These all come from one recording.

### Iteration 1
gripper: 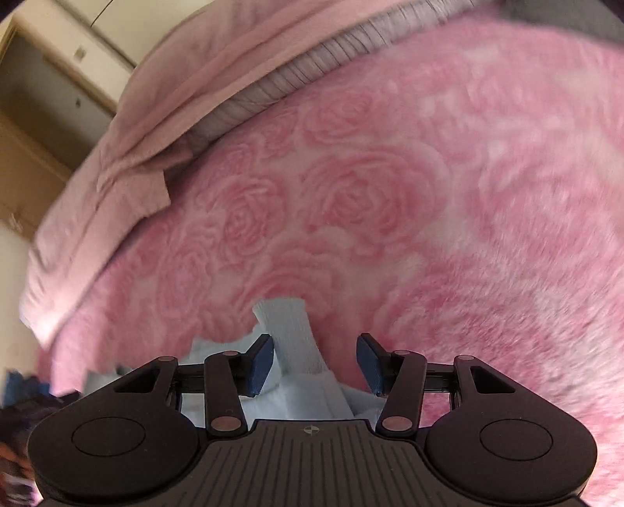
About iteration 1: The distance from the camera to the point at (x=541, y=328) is 11 centimetres.
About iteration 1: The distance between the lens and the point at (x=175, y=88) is 34 centimetres.

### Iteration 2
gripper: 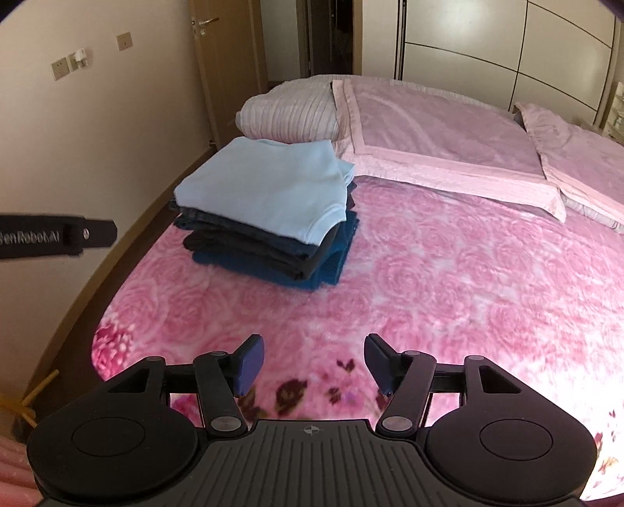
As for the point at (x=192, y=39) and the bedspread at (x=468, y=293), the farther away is the point at (x=192, y=39).
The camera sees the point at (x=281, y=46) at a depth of 269 centimetres.
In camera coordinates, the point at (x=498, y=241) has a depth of 63 centimetres.
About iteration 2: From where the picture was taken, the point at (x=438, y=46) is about 150 centimetres away.
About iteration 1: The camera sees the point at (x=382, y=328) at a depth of 16 centimetres.
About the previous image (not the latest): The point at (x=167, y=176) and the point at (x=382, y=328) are 48 centimetres apart.
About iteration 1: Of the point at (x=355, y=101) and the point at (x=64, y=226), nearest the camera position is the point at (x=355, y=101).
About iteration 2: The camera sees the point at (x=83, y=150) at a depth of 96 centimetres.
